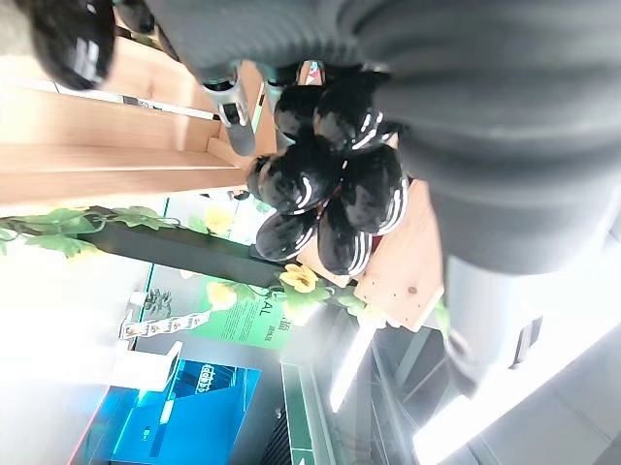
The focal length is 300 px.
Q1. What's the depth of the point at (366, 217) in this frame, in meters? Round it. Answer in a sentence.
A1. From the viewpoint of this photo, the point at (366, 217) is 0.08 m away.

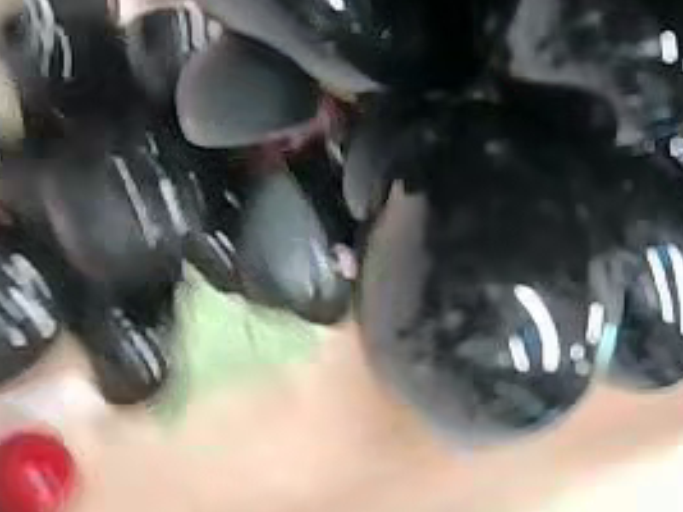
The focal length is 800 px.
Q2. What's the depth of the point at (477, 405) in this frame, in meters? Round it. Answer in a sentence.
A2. From the viewpoint of this photo, the point at (477, 405) is 0.07 m away.

